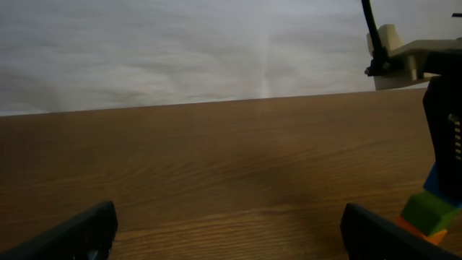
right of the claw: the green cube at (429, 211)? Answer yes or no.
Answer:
yes
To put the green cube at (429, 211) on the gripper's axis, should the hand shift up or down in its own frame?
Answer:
down
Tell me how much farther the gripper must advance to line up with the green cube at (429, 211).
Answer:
approx. 8.8 cm
